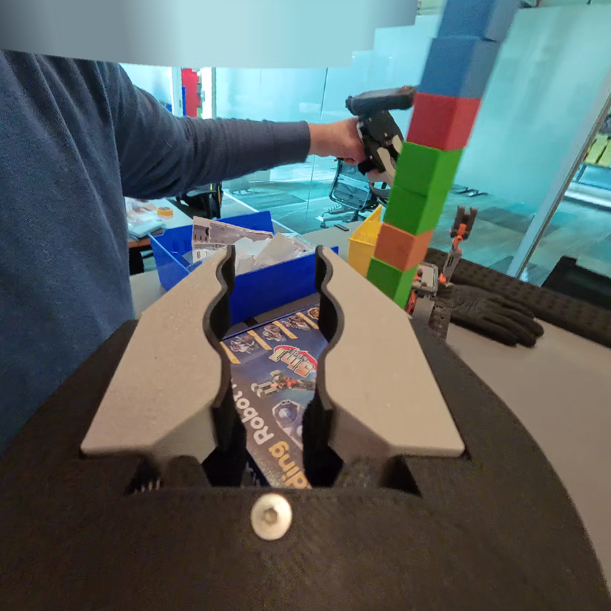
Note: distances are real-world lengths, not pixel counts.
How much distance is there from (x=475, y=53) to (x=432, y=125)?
3.4 centimetres

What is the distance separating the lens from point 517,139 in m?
1.998

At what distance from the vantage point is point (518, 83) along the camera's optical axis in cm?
190.2

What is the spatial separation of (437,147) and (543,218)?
2214mm

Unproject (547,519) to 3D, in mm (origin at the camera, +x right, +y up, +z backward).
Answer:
(37, -33, -60)

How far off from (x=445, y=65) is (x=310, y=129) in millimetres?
478

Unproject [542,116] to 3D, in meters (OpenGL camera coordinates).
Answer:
(1.254, 1.032, -1.887)

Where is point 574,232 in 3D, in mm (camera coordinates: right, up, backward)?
(3548, 1031, -4867)

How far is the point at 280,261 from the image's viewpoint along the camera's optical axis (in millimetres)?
571

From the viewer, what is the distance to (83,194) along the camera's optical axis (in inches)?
8.69

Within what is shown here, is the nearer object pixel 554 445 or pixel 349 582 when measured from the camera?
pixel 349 582

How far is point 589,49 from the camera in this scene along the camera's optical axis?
65.86 inches

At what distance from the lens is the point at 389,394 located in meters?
0.076

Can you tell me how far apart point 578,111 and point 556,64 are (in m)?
0.263

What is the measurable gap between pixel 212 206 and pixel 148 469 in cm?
269.5

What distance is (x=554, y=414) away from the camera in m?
0.513

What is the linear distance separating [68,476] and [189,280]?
0.061 meters

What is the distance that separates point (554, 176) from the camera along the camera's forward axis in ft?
6.376

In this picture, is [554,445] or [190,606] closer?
[190,606]

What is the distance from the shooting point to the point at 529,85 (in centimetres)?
187.1
